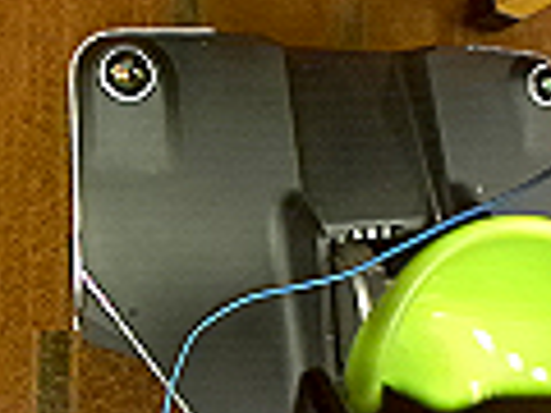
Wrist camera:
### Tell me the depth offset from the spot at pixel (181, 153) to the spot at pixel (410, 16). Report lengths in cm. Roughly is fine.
approximately 45 cm

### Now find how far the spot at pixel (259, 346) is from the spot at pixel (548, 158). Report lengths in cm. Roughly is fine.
approximately 46 cm

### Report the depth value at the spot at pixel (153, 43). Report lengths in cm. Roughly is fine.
approximately 43 cm

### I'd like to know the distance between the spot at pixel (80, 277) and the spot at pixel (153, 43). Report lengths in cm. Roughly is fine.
approximately 25 cm

